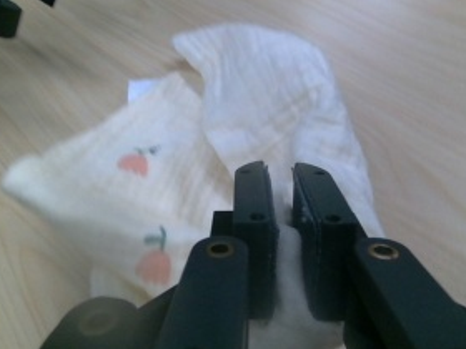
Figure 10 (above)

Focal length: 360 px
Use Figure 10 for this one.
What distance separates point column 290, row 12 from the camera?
30.2 cm
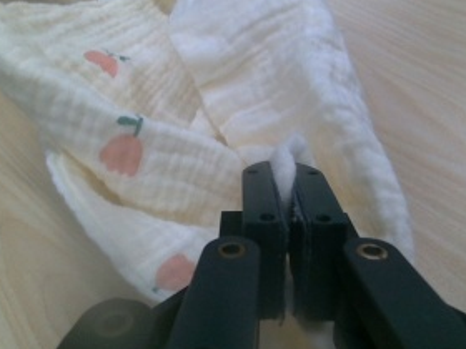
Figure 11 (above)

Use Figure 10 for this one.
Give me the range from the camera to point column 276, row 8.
30.6 cm
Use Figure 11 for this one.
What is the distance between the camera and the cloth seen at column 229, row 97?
18.0 cm
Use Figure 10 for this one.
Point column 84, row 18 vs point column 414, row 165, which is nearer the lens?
point column 414, row 165
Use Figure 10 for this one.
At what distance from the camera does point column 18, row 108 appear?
26.3 cm
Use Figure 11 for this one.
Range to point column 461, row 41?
20.9 cm
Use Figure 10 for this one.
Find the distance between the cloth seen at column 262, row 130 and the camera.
17.8 cm
